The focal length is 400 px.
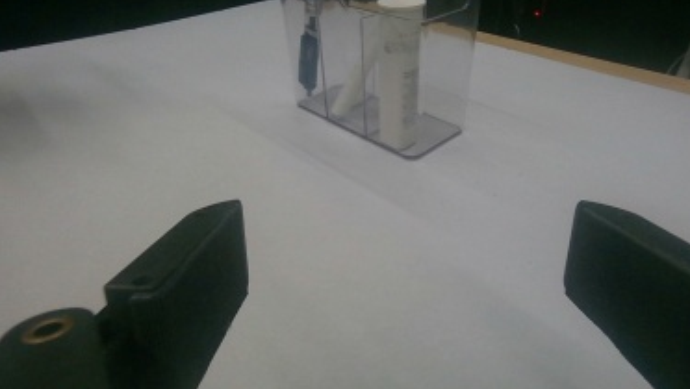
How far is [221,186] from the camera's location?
24.6cm

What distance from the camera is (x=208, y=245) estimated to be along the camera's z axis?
7.6cm

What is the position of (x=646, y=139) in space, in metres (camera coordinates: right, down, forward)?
(0.206, -0.037, 0.265)

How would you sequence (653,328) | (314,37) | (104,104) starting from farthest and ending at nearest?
(104,104)
(314,37)
(653,328)

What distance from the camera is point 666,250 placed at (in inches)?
2.71

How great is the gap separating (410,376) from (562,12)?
2027 millimetres

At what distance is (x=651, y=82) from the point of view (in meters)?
0.386

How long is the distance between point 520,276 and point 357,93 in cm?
15.4

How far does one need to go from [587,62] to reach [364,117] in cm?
31.8

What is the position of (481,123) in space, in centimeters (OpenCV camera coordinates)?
(10.1, -5.3, 29.4)

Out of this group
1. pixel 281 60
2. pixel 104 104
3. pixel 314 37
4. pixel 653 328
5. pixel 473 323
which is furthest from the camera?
pixel 281 60

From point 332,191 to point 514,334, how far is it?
0.405 ft

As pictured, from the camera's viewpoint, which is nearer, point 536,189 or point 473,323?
point 473,323

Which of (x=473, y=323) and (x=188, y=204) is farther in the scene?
(x=188, y=204)

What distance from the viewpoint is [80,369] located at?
0.050m

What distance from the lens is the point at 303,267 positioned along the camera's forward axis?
19.1 cm

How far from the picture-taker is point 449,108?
10.21 inches

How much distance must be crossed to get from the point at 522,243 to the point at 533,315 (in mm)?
43

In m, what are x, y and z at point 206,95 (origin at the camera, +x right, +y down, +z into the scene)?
(-0.121, -0.087, 0.359)

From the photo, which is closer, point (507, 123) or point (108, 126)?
point (507, 123)

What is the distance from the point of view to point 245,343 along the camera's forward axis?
161mm

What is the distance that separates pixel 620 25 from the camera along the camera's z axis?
4.895 ft

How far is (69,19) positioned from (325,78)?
56.6 centimetres
